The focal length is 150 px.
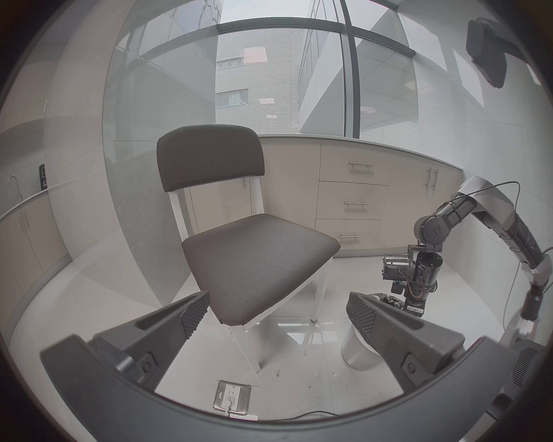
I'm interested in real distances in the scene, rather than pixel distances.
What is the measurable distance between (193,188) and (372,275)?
1.257 m

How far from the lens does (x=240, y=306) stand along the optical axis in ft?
0.732

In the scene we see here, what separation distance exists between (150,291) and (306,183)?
0.964m

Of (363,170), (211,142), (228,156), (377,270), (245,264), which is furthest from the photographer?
(377,270)

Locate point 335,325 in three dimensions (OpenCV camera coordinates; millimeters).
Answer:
(272, 477, 573)

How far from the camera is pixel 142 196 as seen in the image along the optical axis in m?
0.497

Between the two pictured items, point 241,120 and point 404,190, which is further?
point 241,120

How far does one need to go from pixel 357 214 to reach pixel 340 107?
93.9cm

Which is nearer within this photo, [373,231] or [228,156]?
[228,156]

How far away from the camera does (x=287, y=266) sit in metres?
0.318

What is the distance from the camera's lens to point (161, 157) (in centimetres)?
34.4

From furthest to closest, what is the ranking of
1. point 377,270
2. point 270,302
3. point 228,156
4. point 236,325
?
point 377,270
point 228,156
point 270,302
point 236,325

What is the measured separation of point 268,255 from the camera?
13.98 inches

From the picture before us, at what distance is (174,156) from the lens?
14.41 inches

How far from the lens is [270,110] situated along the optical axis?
106.6 cm

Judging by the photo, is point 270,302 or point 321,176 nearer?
point 270,302

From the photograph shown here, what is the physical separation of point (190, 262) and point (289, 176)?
2.043 feet

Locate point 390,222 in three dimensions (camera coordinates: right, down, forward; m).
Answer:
(0.761, 0.002, 0.850)

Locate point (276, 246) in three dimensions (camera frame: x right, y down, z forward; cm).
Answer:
(0.1, 6.4, 39.3)

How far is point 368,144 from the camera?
2.196 feet

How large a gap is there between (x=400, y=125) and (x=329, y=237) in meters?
1.436

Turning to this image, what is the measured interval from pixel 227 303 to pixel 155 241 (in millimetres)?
612

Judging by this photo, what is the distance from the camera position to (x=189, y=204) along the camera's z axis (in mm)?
848
